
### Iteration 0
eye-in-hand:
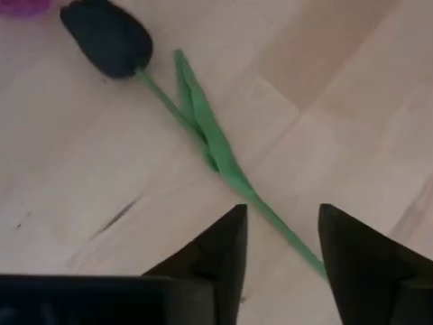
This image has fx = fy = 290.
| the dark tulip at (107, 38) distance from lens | 164 millimetres. |
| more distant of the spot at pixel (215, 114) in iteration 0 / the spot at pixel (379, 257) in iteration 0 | The spot at pixel (215, 114) in iteration 0. |

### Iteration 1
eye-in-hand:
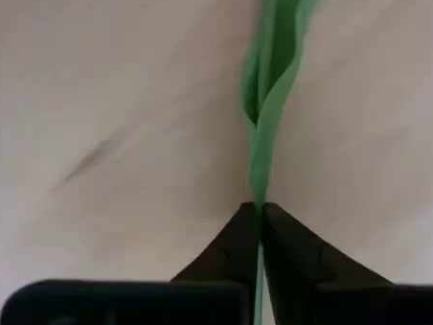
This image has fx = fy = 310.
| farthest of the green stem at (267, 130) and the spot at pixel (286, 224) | The green stem at (267, 130). |

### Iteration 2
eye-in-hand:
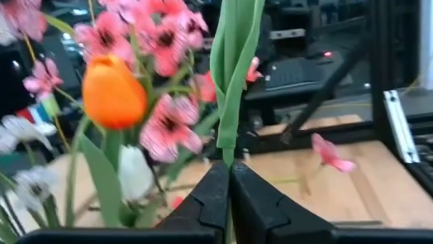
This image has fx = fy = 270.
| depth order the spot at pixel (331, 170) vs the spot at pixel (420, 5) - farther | The spot at pixel (420, 5). |

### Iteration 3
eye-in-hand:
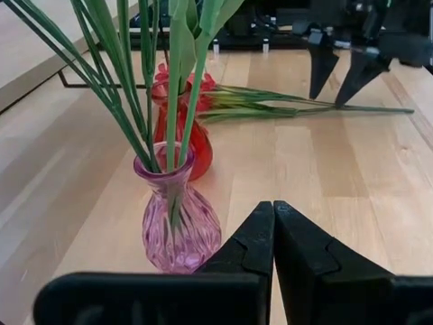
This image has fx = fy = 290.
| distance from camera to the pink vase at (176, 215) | 202 millimetres. |
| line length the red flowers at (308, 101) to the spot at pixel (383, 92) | 133 millimetres. |

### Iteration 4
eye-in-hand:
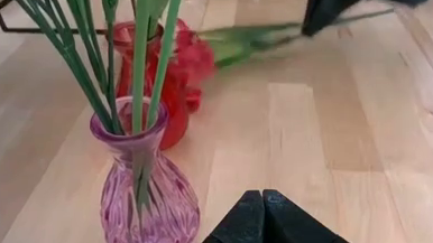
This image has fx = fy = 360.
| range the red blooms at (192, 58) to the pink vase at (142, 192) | 158 millimetres. |
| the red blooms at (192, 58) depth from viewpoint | 323 millimetres. |
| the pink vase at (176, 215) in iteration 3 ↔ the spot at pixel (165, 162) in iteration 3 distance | 41 millimetres. |
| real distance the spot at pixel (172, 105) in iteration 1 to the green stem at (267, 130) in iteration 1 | 34 millimetres. |
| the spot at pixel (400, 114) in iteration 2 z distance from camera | 552 millimetres. |
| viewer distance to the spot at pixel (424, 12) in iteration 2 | 2558 millimetres. |
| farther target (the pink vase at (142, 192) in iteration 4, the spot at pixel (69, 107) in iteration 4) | The spot at pixel (69, 107) in iteration 4. |
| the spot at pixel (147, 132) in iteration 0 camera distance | 186 millimetres. |
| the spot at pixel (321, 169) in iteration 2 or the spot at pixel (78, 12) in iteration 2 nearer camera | The spot at pixel (321, 169) in iteration 2. |
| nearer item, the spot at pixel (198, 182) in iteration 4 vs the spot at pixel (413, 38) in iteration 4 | The spot at pixel (198, 182) in iteration 4. |
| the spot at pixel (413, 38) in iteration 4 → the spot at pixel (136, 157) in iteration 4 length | 447 millimetres. |
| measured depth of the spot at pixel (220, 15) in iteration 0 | 195 millimetres. |
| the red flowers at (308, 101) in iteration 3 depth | 446 millimetres. |
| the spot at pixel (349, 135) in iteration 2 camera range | 639 millimetres. |
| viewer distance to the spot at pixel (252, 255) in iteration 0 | 179 millimetres. |
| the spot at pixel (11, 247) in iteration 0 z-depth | 177 millimetres. |
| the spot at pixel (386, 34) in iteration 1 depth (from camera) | 102 millimetres. |
